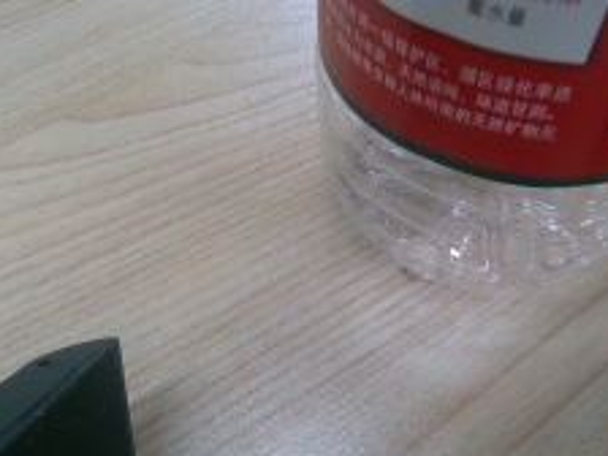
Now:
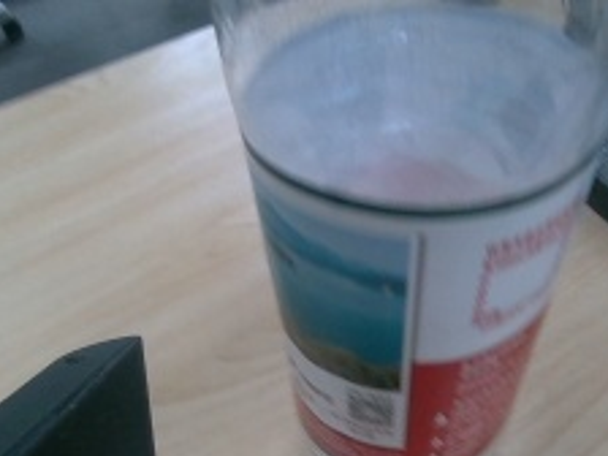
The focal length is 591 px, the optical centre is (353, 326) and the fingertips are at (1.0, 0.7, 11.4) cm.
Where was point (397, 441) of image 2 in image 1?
[577, 43]
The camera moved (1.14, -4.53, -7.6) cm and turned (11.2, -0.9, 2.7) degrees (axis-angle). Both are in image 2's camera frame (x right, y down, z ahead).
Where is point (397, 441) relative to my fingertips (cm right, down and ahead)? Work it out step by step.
Same point in image 1: (577, 43)
Lens distortion: small
Corrected for the turn = (577, 43) rotated by (-11.2, 0.9, -2.7) degrees = (561, 164)
Shift in y = 164 - 441 = -277 px
Pixels from centre = 164 - 326 = -162 px
Depth = (focal length * move down - pixels from centre * move ahead) / shift = (591 * (-4.53) - (-162) * (-7.6)) / (-277) = (-2677.23 - 1231.2) / (-277) = -3908.43 / (-277) = 14.1 cm
Right of the camera = (x - centre x) * depth / focal length = (397 - 353) * 14.1 / 591 = 1.0 cm
Down from the camera = (y - centre y) * depth / focal length = (441 - 326) * 14.1 / 591 = 2.7 cm
Offset = (right, down, depth) - fingertips = (1.0, 2.7, 14.1) - (1.0, 0.7, 11.4) = (0.0, 2.0, 2.7) cm
Would the fingertips close on that exact spot? no
